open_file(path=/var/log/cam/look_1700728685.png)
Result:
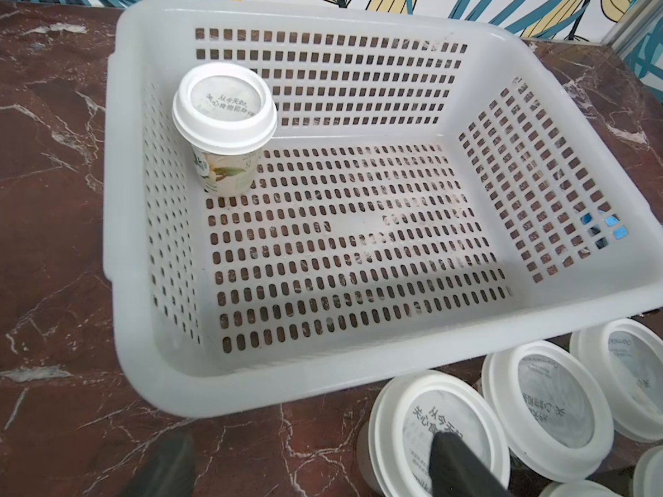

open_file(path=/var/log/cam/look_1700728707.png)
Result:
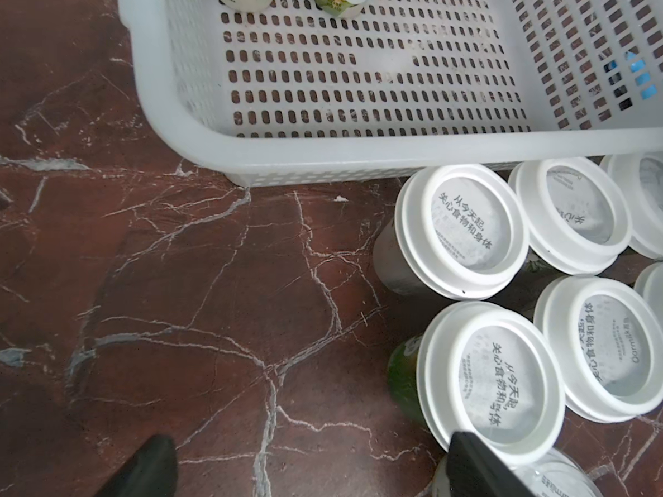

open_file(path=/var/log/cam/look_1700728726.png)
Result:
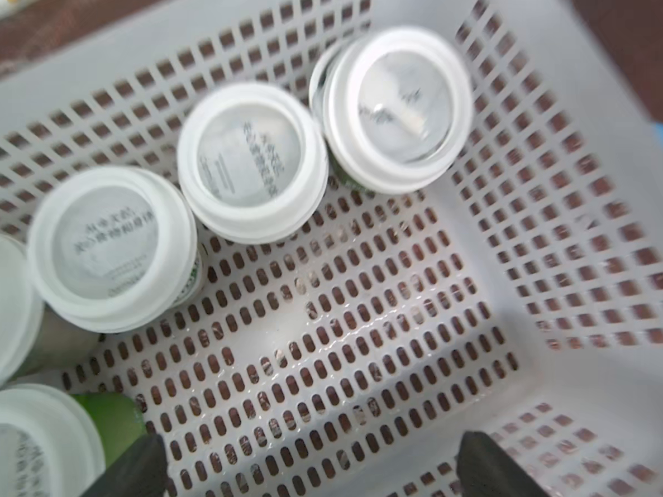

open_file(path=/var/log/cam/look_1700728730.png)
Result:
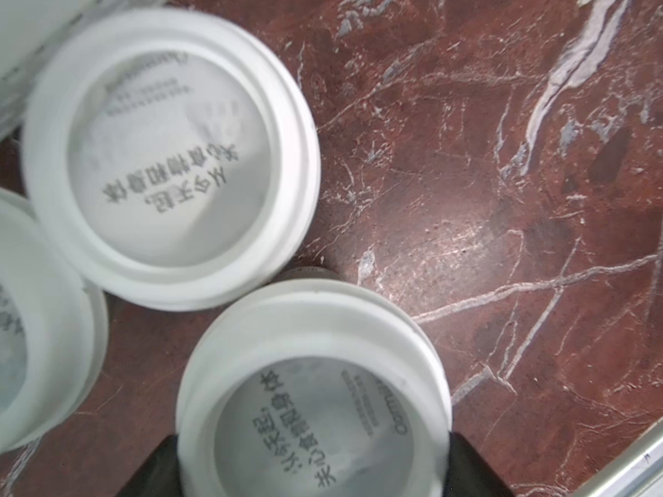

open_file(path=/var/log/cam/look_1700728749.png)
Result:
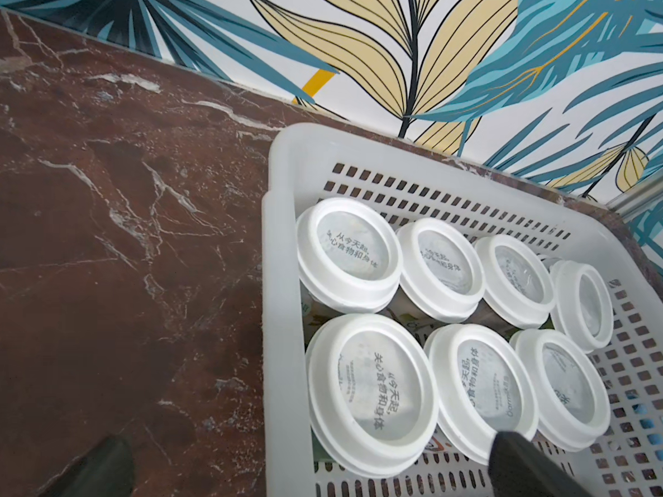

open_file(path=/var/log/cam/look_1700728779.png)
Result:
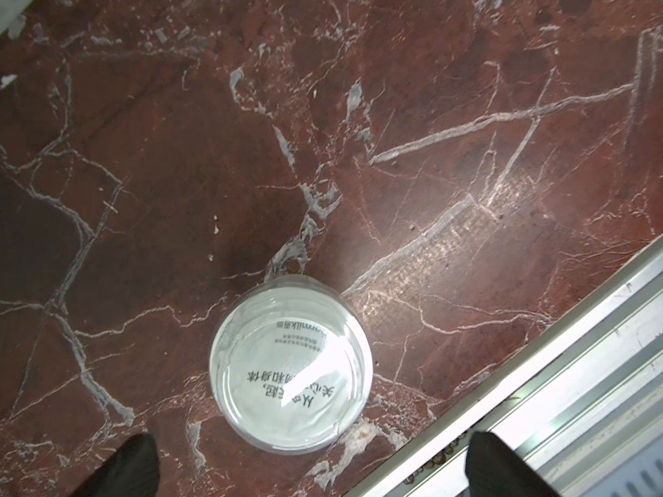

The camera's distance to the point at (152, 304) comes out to 215 mm.
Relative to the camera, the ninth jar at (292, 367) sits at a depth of 168 mm.
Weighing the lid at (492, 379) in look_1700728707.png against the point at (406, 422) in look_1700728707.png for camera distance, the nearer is the lid at (492, 379) in look_1700728707.png.
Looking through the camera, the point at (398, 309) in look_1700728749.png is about 256 mm away.
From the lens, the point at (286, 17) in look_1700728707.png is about 289 mm away.
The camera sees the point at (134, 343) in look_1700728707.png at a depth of 205 mm.
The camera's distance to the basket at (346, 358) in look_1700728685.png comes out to 172 mm.
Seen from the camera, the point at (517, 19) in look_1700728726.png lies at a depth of 165 mm.
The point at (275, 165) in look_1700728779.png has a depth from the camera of 205 mm.
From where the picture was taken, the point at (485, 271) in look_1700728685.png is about 348 mm away.
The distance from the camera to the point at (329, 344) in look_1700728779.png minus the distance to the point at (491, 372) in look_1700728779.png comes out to -71 mm.
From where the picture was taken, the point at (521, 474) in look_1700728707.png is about 191 mm away.
